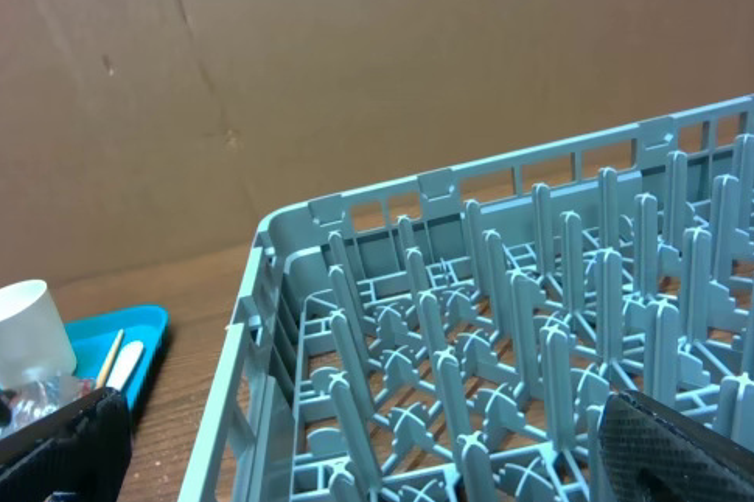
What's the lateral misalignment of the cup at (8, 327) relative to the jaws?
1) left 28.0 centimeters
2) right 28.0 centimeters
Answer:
1
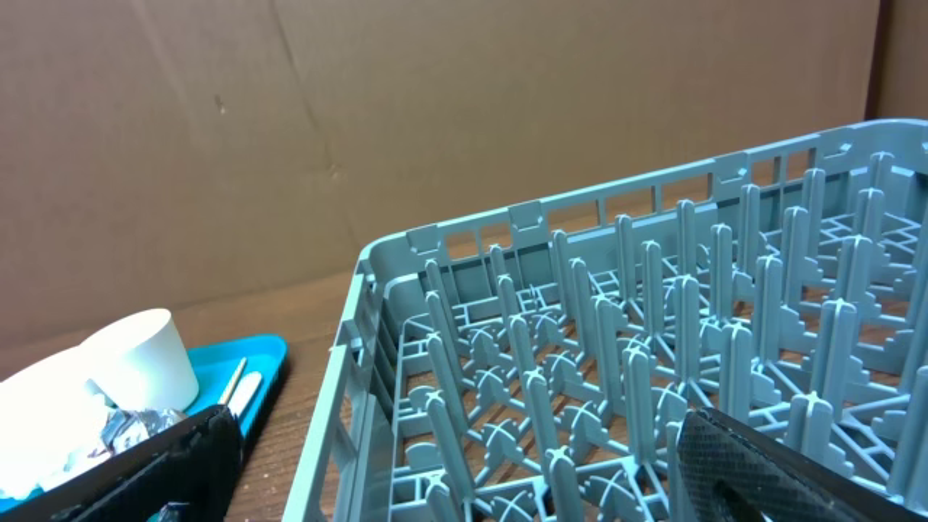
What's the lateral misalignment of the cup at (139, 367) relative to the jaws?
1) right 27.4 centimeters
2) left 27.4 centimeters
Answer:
2
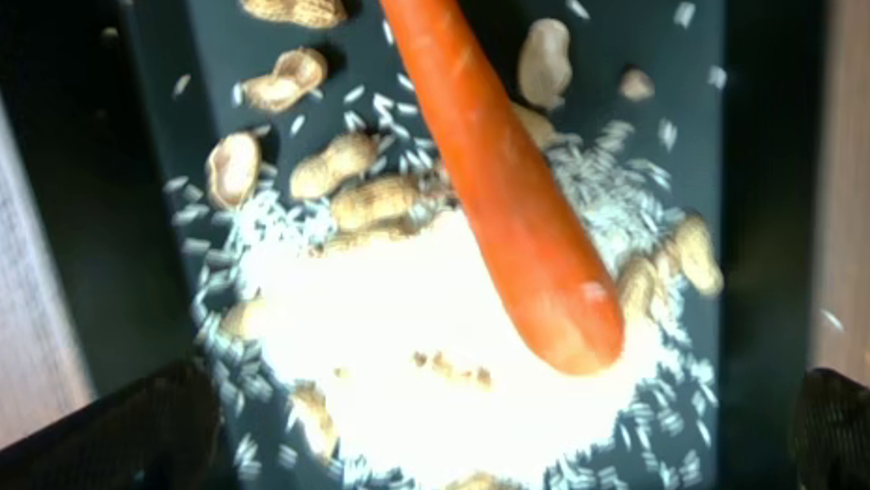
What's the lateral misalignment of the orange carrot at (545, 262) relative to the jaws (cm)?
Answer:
right 1.1 centimeters
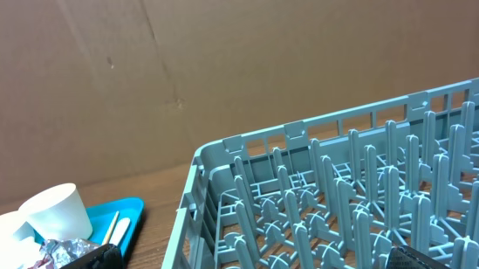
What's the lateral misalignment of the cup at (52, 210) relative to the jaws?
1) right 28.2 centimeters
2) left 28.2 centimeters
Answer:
2
